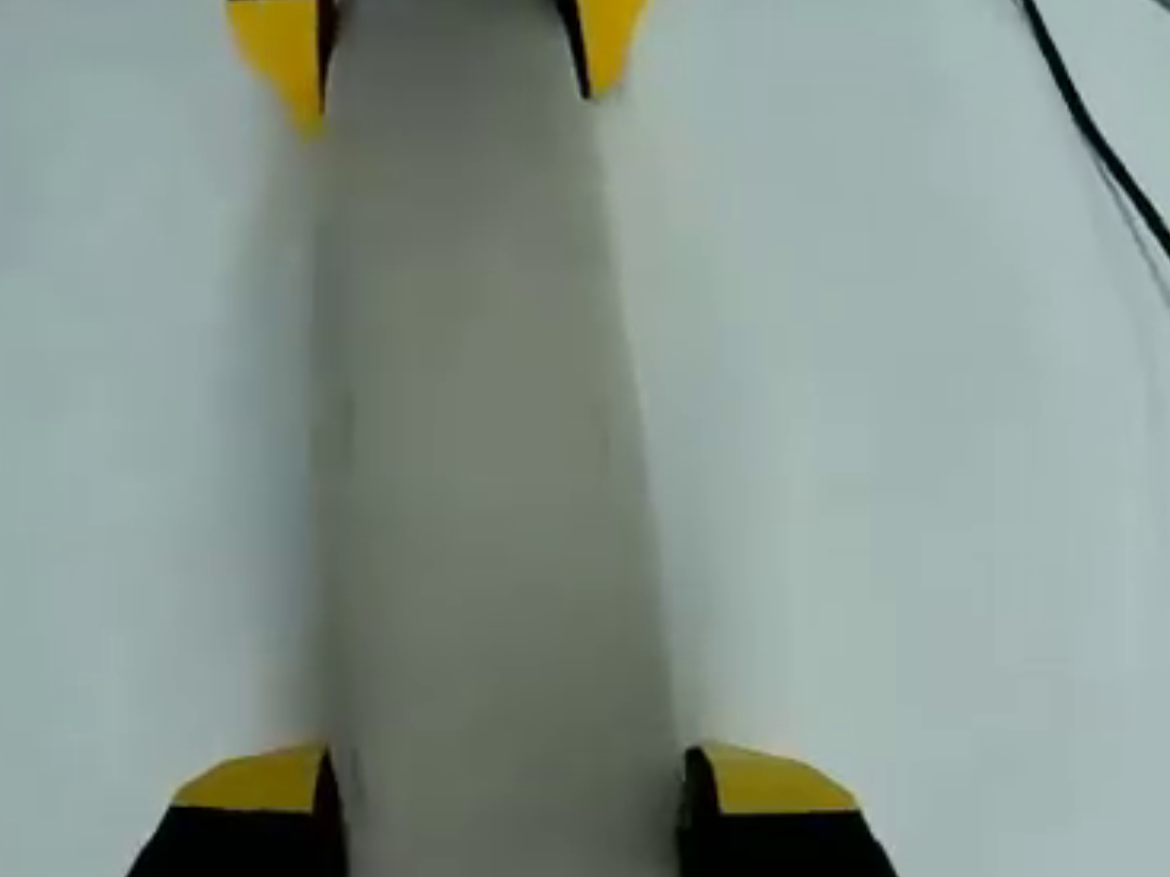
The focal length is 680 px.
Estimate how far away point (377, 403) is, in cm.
10.2
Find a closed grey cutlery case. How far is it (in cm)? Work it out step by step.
Location: (489, 476)
Endpoints: (324, 518), (644, 484)
Size in the image = √((644 - 324)² + (518 - 484)²) = 322 px
Actual size ≈ 4.9 cm
Distance from the camera = focal length × actual size / size in the image = 680 × 4.9 / 322 = 10.3 cm
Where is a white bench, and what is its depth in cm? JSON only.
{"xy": [17, 412], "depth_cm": 13.7}
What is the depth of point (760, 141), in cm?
15.7
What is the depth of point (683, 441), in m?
0.136
